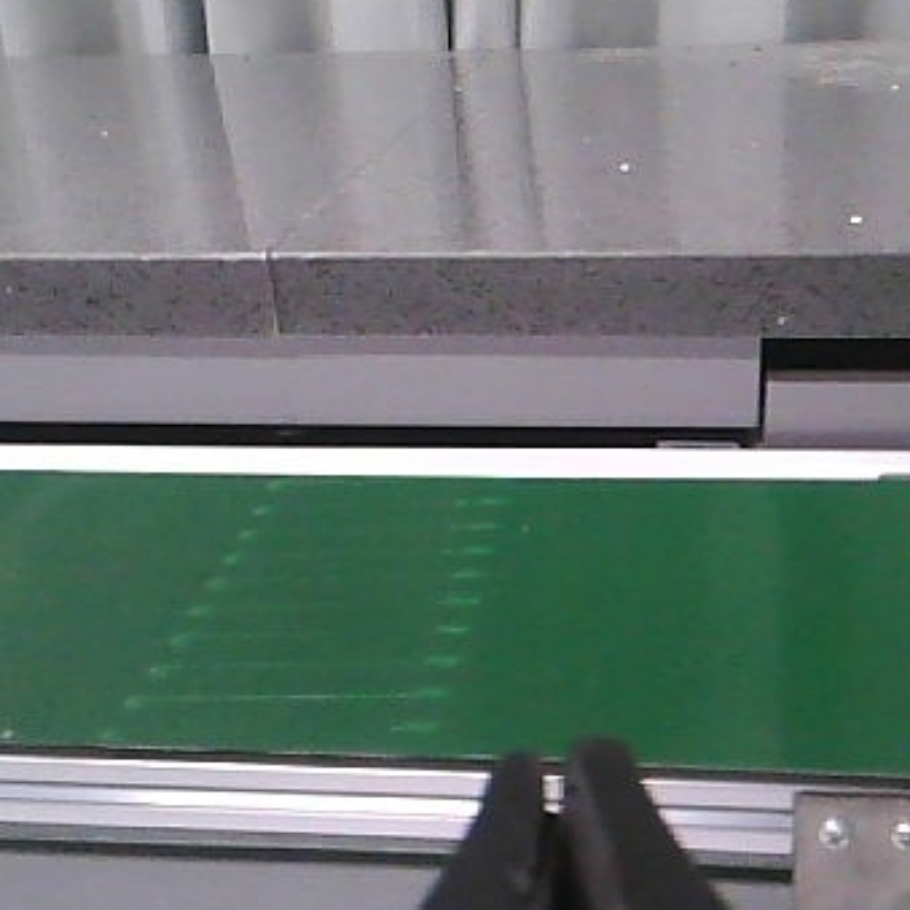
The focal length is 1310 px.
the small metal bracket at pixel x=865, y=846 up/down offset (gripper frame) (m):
0.106 down
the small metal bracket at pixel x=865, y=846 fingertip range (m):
0.193
